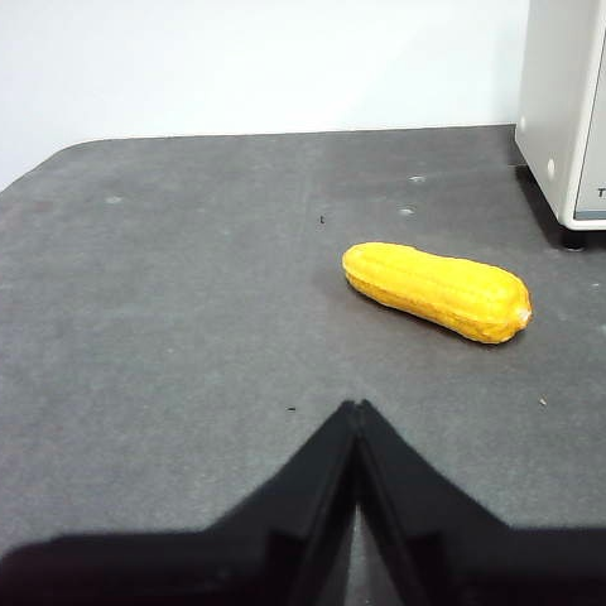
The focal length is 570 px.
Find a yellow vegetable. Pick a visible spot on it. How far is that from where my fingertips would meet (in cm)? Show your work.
Where the fingertips would meet: at (360, 441), depth ≈ 12.3 cm
Yellow vegetable: at (470, 297), depth ≈ 33.2 cm
Ahead = object depth - fingertip depth = 33.2 - 12.3 = 20.9 cm
Right of the fingertips ≈ 6.6 cm
Down from the fingertips ≈ -3.4 cm
Total distance = √(ahead² + right² + down²) = √(20.9² + 6.6² + (-3.4)²) = 22.2 cm
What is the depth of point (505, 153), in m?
0.64
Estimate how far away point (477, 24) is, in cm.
69.0
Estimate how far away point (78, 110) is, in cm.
74.3
